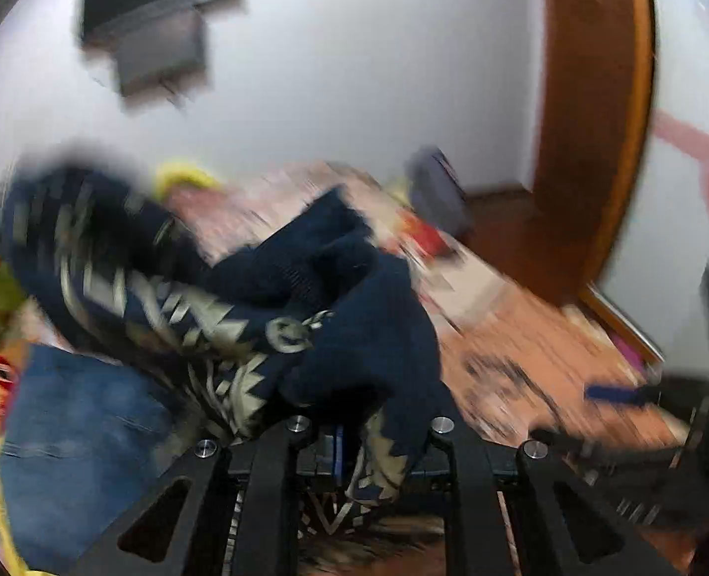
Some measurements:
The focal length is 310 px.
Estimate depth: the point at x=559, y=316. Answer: 13.2 inches
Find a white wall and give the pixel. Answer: x=361, y=68
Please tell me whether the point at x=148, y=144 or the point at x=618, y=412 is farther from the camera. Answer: The point at x=148, y=144
